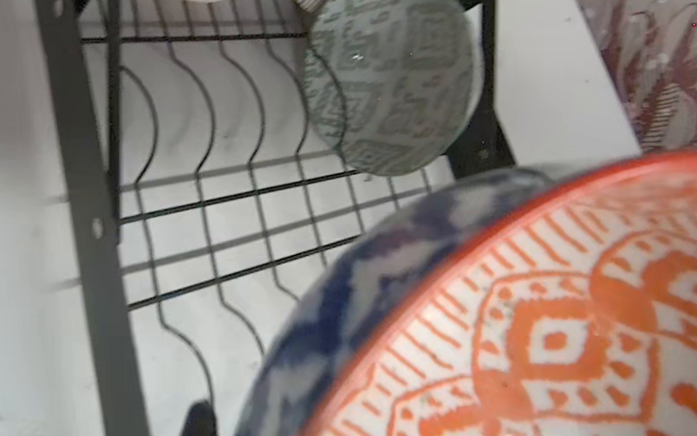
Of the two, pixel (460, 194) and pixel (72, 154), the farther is pixel (72, 154).
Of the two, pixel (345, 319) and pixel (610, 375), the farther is pixel (610, 375).
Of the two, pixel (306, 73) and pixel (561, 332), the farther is pixel (306, 73).
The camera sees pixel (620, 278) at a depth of 5 inches.
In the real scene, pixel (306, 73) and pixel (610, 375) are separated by 11 inches, point to point.
